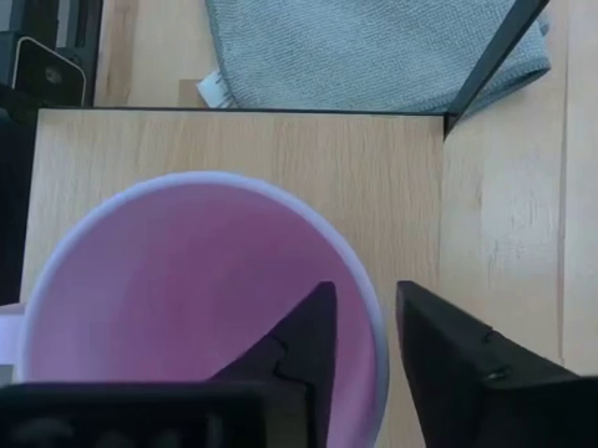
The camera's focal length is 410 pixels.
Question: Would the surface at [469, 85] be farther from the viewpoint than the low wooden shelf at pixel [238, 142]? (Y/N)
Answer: N

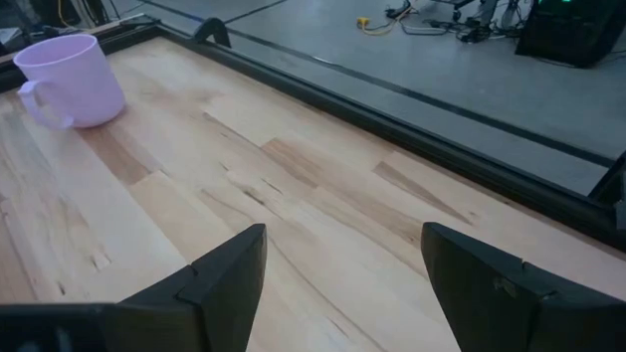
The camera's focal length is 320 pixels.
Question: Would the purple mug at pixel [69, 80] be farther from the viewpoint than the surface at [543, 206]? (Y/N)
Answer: Y

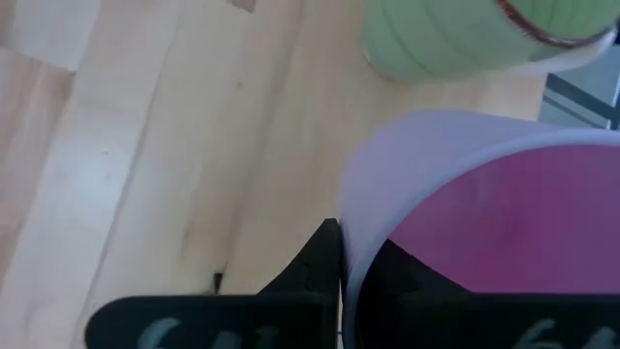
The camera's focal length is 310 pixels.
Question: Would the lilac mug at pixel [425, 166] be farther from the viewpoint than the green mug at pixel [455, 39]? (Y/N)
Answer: N

